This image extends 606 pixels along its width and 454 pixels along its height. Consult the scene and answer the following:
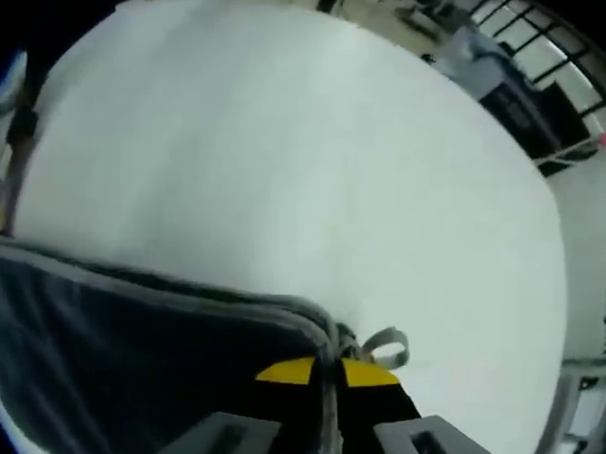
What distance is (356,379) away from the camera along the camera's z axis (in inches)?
3.23

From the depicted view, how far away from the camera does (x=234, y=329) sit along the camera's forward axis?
117mm

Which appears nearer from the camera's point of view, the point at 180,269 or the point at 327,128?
the point at 180,269

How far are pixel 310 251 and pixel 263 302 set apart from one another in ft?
0.143

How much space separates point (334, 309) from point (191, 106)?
18.6 centimetres

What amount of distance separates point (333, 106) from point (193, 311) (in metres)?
0.193

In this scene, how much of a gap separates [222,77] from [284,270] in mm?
175

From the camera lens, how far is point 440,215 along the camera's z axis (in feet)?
0.631

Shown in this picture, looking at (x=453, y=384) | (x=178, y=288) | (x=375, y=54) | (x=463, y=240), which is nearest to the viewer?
(x=178, y=288)

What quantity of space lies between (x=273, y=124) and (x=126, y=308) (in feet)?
0.543

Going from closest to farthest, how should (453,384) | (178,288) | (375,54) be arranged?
(178,288) < (453,384) < (375,54)

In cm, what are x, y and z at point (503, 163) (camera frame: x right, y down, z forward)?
(33.4, -12.1, 28.6)

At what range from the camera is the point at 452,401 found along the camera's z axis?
14.3 centimetres

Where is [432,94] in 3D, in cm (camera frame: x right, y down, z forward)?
(17.6, -19.6, 26.3)

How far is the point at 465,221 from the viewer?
8.00 inches

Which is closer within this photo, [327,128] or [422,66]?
[327,128]

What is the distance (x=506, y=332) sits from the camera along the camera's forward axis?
0.186 metres

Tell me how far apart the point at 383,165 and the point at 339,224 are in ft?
0.235

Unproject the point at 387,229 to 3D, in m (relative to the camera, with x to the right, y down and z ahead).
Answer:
(0.063, 0.001, 0.170)

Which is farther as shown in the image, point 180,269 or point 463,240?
point 463,240

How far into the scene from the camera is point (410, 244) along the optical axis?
173 millimetres

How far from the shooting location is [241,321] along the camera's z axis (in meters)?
0.117

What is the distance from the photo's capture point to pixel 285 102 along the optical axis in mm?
180
